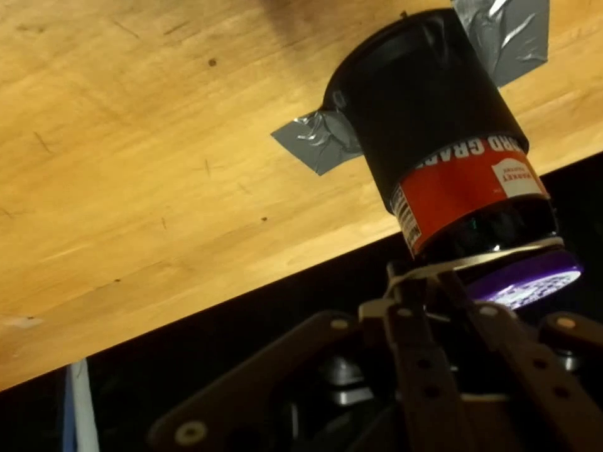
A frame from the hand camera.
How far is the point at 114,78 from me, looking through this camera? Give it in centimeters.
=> 20.6cm
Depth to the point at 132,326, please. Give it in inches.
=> 20.7in
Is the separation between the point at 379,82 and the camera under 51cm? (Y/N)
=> Y
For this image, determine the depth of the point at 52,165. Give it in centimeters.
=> 24.6cm
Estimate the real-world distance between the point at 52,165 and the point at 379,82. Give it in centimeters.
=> 17.2cm
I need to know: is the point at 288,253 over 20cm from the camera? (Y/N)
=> Y
